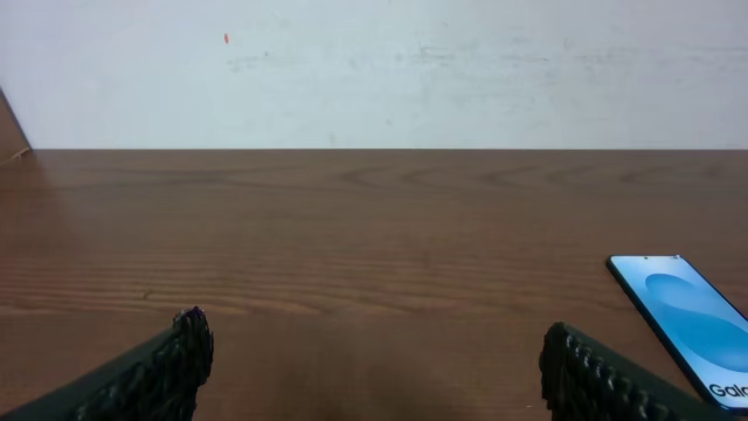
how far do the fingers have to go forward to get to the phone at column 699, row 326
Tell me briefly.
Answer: 6.1 inches ahead.
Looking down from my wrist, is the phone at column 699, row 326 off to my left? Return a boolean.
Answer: False
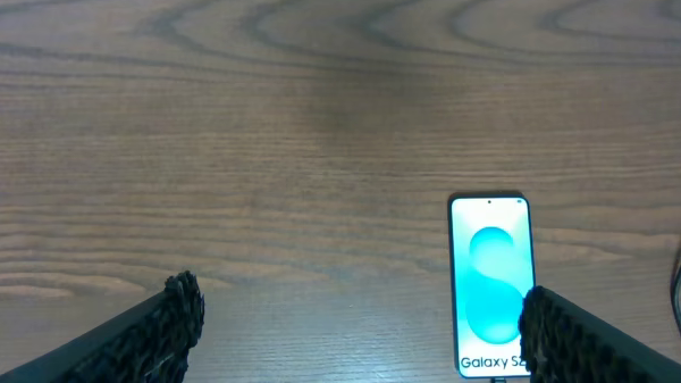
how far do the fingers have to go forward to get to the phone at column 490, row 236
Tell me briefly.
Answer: 8.1 inches ahead.
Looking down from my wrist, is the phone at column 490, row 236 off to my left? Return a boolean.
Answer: False
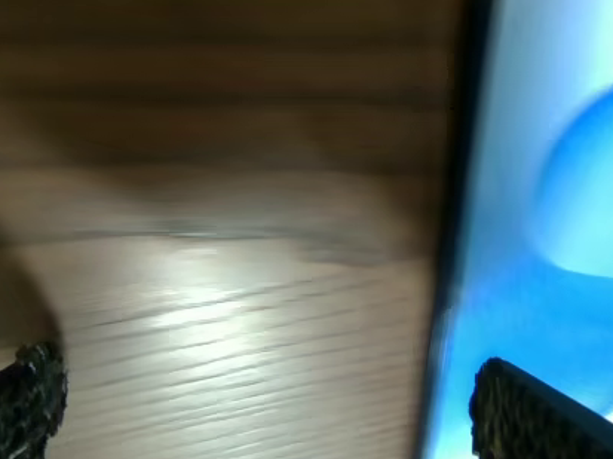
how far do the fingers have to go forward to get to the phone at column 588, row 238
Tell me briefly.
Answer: 0.8 inches ahead.
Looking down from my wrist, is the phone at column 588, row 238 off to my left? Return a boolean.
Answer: False
